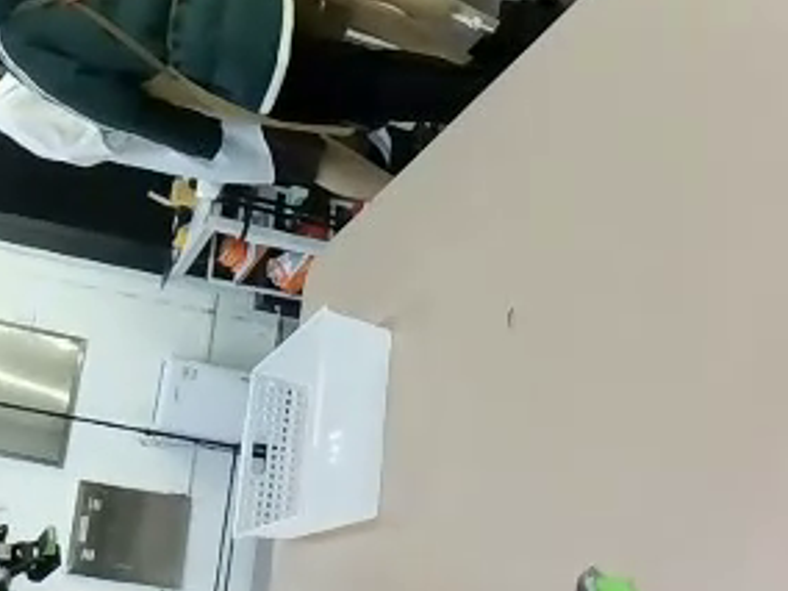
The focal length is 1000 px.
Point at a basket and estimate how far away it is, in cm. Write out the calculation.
Position in the image: (323, 420)
Opposite edges: (305, 537), (322, 312)
Size in pixels = sqrt((322 - 305)^2 + (537 - 312)^2) = 226 px
Actual size: about 25.2 cm
Distance = focal length * actual size / size in pixels = 1000 * 25.2 / 226 = 111.5 cm
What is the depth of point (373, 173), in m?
2.806
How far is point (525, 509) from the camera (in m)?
0.687
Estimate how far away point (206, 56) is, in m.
2.158
